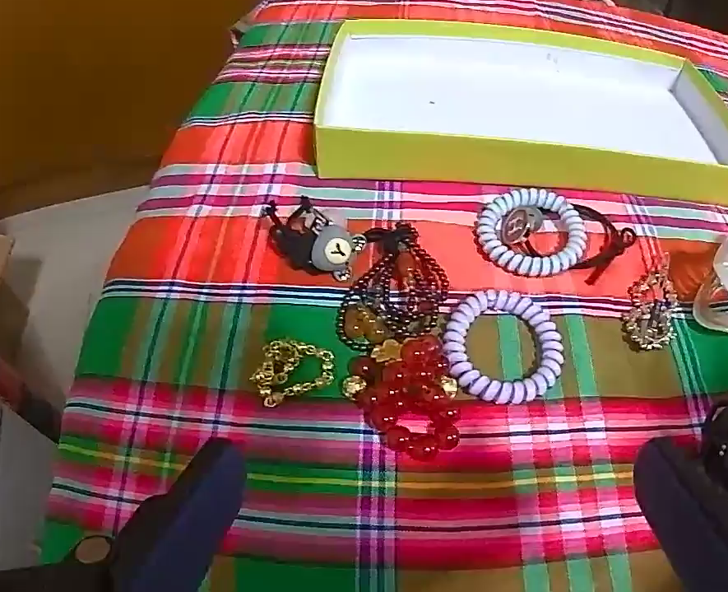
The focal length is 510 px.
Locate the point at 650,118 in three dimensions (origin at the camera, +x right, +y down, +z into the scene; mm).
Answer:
(207, -133, 313)

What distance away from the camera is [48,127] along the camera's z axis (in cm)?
84.0

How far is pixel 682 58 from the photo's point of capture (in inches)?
12.58

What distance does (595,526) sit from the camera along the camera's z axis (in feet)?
0.518

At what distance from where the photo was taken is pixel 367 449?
18.5 cm

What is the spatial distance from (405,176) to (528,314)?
0.338 feet

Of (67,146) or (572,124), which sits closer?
(572,124)

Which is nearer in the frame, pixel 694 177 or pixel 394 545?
pixel 394 545

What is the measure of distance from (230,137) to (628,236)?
0.241 m

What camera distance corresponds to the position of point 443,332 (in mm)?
212

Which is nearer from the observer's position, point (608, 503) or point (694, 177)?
point (608, 503)

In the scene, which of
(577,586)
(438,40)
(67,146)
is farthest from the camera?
(67,146)

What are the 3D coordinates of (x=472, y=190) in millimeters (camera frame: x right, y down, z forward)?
(58, -57, 265)

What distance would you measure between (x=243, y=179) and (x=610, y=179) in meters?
0.205

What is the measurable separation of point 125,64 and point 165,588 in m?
0.937

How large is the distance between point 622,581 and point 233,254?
0.220 meters

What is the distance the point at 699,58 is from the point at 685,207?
0.914ft

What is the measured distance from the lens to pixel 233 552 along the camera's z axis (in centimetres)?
16.2

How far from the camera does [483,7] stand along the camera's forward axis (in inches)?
16.74

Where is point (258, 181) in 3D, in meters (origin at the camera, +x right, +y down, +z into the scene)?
(-0.059, -0.063, 0.272)

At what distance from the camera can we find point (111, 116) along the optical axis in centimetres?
85.9

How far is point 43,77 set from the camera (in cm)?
75.0

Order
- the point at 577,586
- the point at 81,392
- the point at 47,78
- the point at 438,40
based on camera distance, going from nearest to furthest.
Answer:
the point at 577,586
the point at 81,392
the point at 438,40
the point at 47,78
